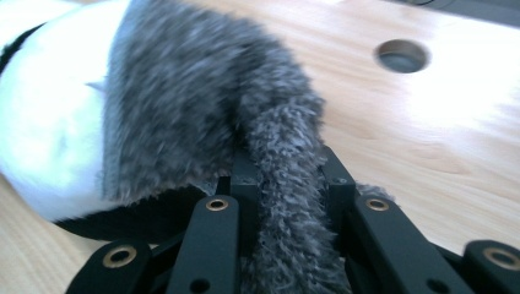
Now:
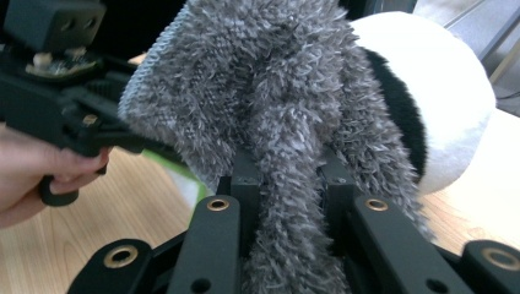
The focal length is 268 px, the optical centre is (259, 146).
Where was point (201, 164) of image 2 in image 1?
moved
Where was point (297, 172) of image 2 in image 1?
moved
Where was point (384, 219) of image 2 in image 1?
on the gripper
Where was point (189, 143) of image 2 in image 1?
moved
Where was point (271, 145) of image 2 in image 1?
moved
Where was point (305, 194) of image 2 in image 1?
moved
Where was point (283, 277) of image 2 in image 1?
moved
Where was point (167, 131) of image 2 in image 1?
moved
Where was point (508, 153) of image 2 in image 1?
[352, 33]
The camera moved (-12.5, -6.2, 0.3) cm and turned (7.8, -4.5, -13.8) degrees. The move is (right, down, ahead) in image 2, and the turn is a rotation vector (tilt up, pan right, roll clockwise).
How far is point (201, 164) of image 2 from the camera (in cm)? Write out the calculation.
Match in image 1: it moved, so can't triangulate
Estimated depth ≈ 9.4 cm
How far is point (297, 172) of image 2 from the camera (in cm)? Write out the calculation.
Match in image 1: it moved, so can't triangulate
Estimated depth ≈ 7.8 cm
